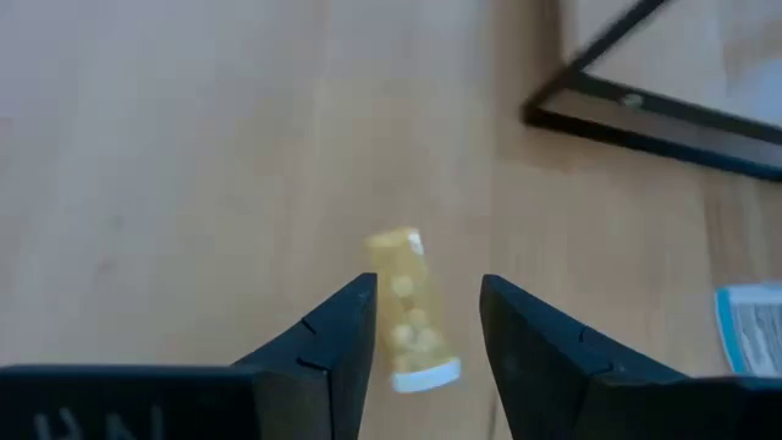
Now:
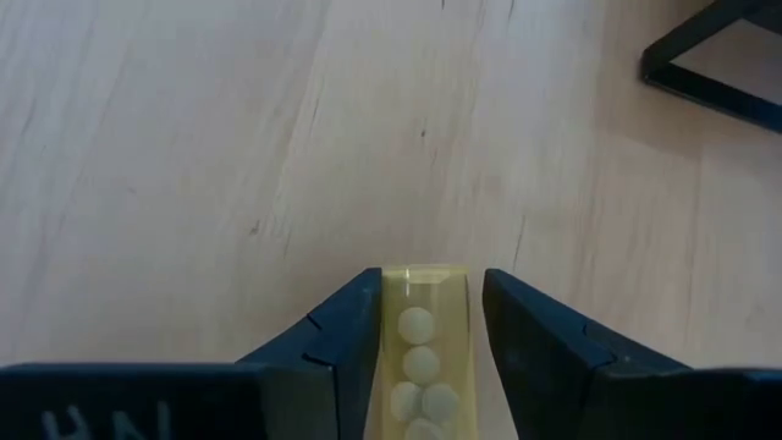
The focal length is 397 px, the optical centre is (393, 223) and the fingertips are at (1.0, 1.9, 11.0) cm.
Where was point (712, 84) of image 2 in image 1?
[570, 121]
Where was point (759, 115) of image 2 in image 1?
[612, 138]
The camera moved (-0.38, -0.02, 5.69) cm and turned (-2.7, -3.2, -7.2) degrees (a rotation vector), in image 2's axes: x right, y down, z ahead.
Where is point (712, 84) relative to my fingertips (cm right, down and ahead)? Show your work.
Match in image 1: (570, 121)
Lens distortion: small
With the camera's turn undone = (570, 121) rotated by (2.7, 3.2, 7.2) degrees = (613, 123)
Shift in x = 613 − 712 = -99 px
Pixels from centre = 613 − 393 = 220 px
Depth = (focal length × move right − pixels from centre × move ahead) / shift = (397 × (-0.38) − 220 × 5.69) / (-99) = (-150.86 − 1251.8) / (-99) = -1402.66 / (-99) = 14.2 cm
Right of the camera ≈ 11.6 cm
Down from the camera ≈ -5.0 cm
From the fingertips = (right, down, depth) − fingertips = (11.6, -5.0, 14.2) − (1.0, 1.9, 11.0) = (10.6, -6.9, 3.2) cm
Between the fingers? no
